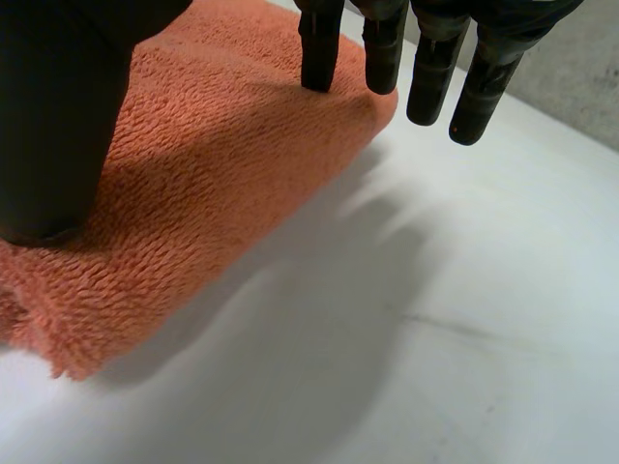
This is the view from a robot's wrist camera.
farthest of the spot at pixel (618,357) and the spot at pixel (560,74) = spot at pixel (560,74)
true distance the spot at pixel (618,357) to the spot at pixel (519,151) (millimeters) = 227
lens-to-spot at pixel (527,72) distance (millimeters) = 531
measured depth of the spot at pixel (553,136) (millimeters) = 444
the spot at pixel (560,74) distance from the spot at pixel (581,156) (millimeters) = 160
closer one (the spot at pixel (567,92), the spot at pixel (519,151)) = spot at pixel (519,151)
the spot at pixel (581,156) depth estimate (millimeters) = 420
